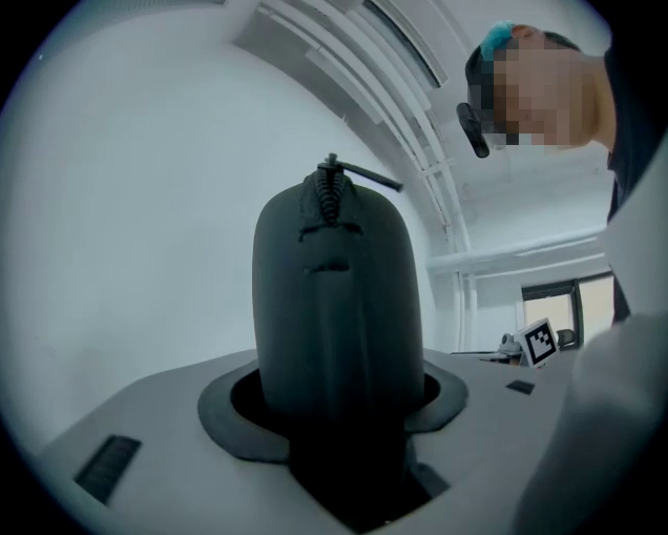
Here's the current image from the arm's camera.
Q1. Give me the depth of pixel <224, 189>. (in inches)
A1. 16.7 inches

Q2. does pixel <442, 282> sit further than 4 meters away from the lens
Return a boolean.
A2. false

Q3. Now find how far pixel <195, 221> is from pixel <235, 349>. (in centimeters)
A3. 38.7 centimeters

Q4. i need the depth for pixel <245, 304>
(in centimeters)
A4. 43.5 centimeters

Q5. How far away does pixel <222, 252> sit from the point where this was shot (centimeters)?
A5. 40.7 centimeters

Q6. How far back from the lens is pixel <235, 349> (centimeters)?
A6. 38.9 centimeters

